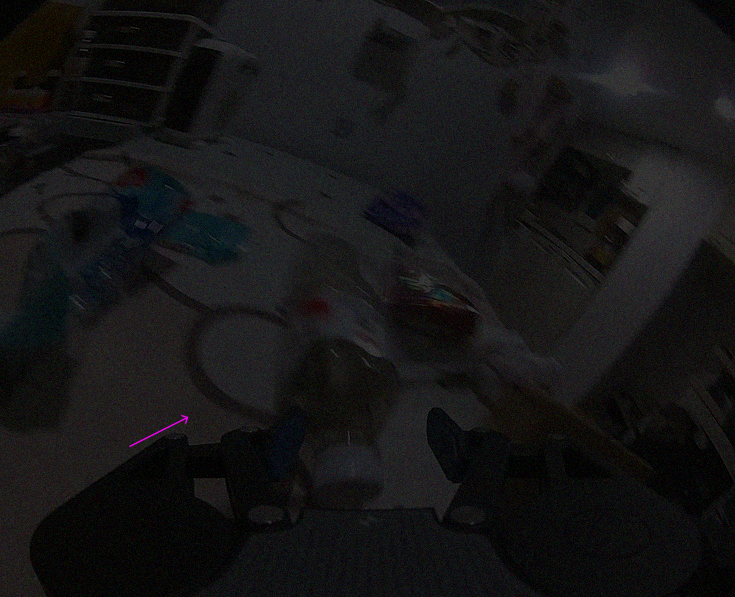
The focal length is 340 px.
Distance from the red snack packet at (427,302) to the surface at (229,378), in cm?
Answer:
17.2 cm
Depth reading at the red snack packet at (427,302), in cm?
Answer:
29.0 cm
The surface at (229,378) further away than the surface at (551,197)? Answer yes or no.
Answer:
No
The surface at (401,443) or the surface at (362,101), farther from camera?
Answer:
The surface at (362,101)
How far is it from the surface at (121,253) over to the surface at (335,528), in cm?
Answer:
22.7 cm
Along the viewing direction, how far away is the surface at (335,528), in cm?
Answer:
5.8 cm
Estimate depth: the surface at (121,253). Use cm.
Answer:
18.6 cm
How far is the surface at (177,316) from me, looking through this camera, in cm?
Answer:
21.6 cm
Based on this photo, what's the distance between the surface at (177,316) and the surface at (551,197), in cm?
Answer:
358.5 cm
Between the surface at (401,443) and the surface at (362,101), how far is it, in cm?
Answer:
93.9 cm
